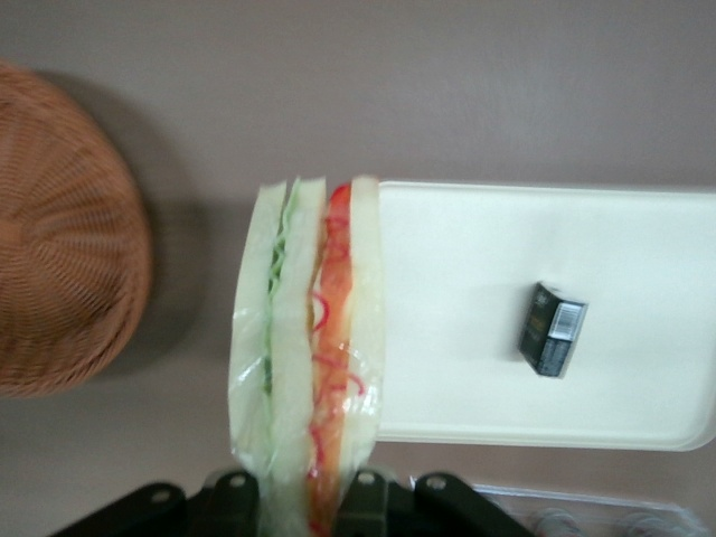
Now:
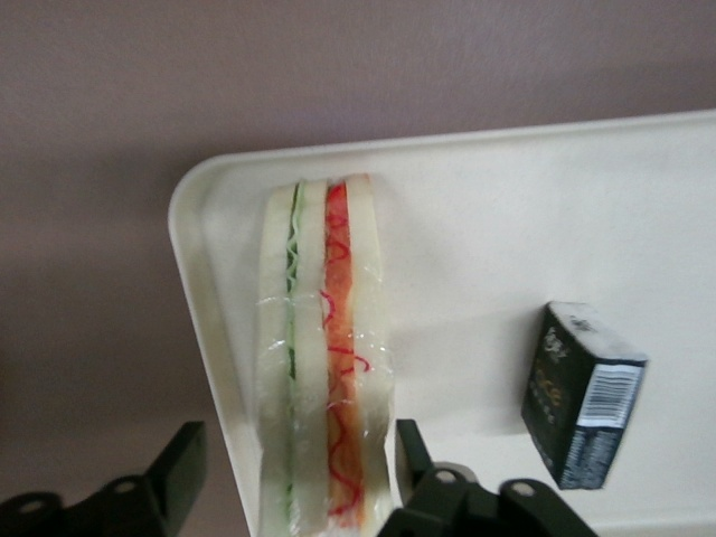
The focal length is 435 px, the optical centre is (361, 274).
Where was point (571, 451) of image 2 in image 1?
[544, 351]
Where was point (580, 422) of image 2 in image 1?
[549, 334]
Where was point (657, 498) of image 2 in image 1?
[592, 416]
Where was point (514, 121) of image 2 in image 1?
[531, 184]
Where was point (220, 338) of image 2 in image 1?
hidden
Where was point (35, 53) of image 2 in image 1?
[303, 120]
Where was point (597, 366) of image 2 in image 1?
[560, 304]
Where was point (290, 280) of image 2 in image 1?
moved
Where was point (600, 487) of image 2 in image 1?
[558, 375]
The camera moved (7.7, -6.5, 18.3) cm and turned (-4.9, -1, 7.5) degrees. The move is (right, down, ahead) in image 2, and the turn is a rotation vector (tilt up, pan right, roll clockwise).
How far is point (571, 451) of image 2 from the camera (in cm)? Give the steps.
Same point in image 1: (544, 351)
Lens distortion: small
Corrected for the turn = (544, 351) rotated by (4.9, 1, -7.5) degrees = (557, 289)
Shift in y = 289 - 451 = -162 px
Pixels from centre = 289 - 274 = 15 px
Depth = (focal length * move down - pixels from centre * move ahead) / shift = (435 * (-6.5) - 15 * 18.3) / (-162) = (-2827.5 - 274.5) / (-162) = -3102 / (-162) = 19.1 cm
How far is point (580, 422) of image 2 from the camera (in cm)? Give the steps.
Same point in image 1: (549, 334)
Lens distortion: small
Corrected for the turn = (549, 334) rotated by (4.9, 1, -7.5) degrees = (561, 271)
Shift in y = 271 - 422 = -151 px
Pixels from centre = 271 - 274 = -3 px
Depth = (focal length * move down - pixels from centre * move ahead) / shift = (435 * (-6.5) - (-3) * 18.3) / (-151) = (-2827.5 - (-54.9)) / (-151) = -2772.6 / (-151) = 18.4 cm
